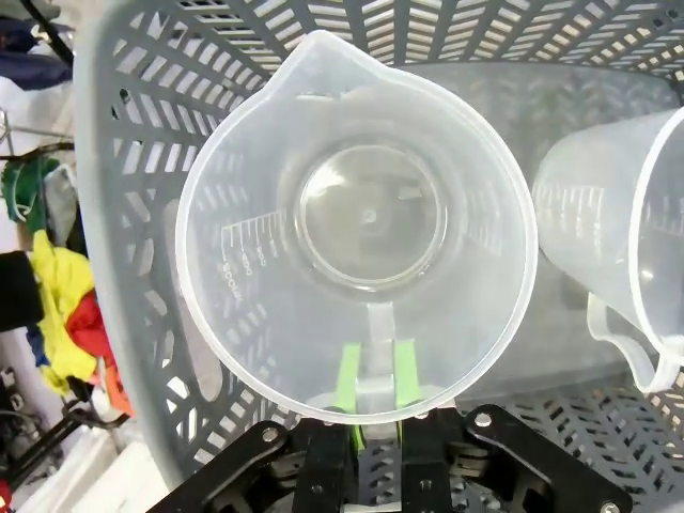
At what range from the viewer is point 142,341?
0.366 ft

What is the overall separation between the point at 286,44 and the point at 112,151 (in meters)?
0.089

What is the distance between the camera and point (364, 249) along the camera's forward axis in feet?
0.635

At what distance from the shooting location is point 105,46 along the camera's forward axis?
0.090 meters

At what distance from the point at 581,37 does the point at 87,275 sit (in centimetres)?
130.6

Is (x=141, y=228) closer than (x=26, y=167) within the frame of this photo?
Yes

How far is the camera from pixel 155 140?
12.3 cm

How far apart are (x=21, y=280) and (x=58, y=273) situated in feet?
0.441

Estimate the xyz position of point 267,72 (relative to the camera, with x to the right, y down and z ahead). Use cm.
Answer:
(-3.9, -9.8, 18.0)

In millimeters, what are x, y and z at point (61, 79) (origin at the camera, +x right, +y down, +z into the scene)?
(-1040, -675, 1040)

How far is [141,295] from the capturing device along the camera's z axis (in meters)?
0.114

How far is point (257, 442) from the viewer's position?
0.320 ft

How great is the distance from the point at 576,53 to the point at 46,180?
142.3cm

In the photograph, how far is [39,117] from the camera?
3.676ft

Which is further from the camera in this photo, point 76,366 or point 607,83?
point 76,366

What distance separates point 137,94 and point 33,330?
1.466m

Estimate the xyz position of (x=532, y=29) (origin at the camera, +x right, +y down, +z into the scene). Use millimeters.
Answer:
(83, -102, 134)

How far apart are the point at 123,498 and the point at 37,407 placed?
915mm

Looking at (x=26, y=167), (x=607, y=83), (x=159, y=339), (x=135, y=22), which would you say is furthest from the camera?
(x=26, y=167)

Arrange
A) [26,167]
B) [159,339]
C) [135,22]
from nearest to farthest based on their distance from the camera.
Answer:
[135,22]
[159,339]
[26,167]

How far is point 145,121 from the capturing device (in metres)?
0.117

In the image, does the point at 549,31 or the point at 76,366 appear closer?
the point at 549,31

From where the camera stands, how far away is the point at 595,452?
0.153 meters
